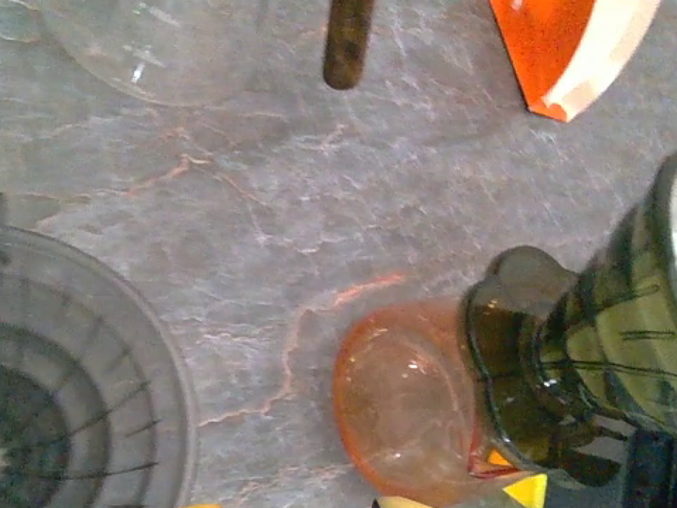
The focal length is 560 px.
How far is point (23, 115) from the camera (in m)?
0.239
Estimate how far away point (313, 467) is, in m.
0.258
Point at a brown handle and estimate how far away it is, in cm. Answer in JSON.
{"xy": [346, 47], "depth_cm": 27.2}
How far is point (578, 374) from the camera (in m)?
0.179
